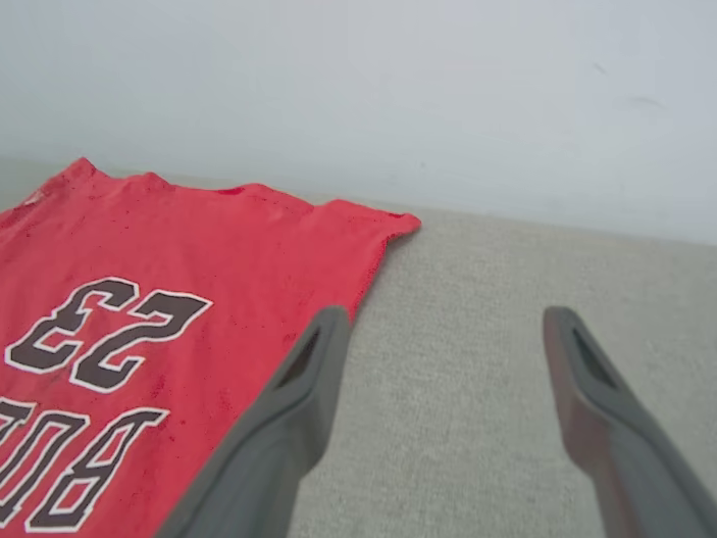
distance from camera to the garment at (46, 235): 42.5 cm
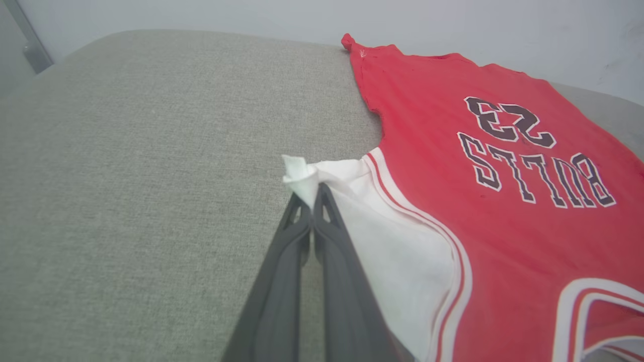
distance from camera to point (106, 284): 13.9 cm
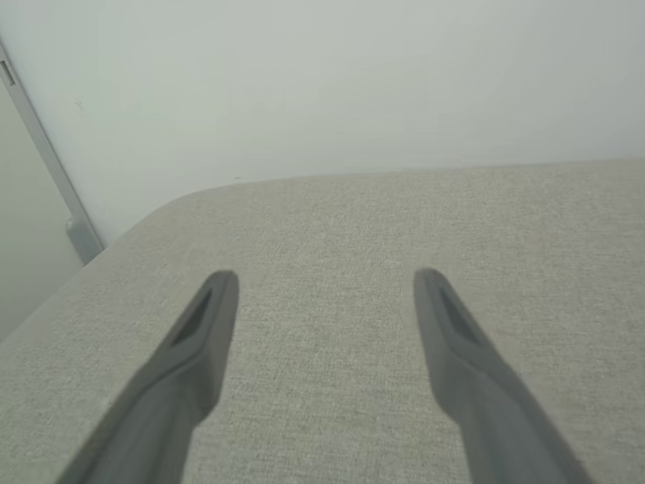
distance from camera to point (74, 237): 84.3 cm
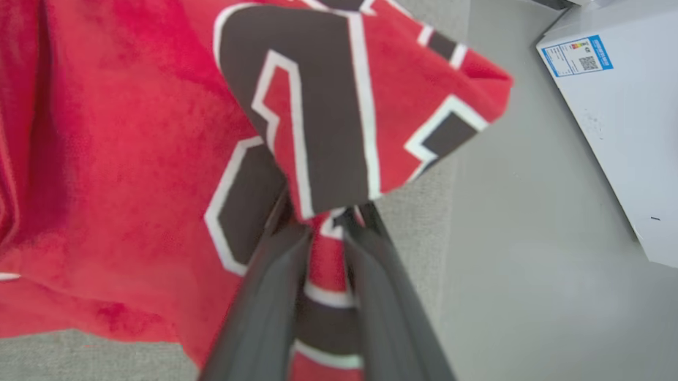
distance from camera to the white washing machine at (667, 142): 63.9 cm
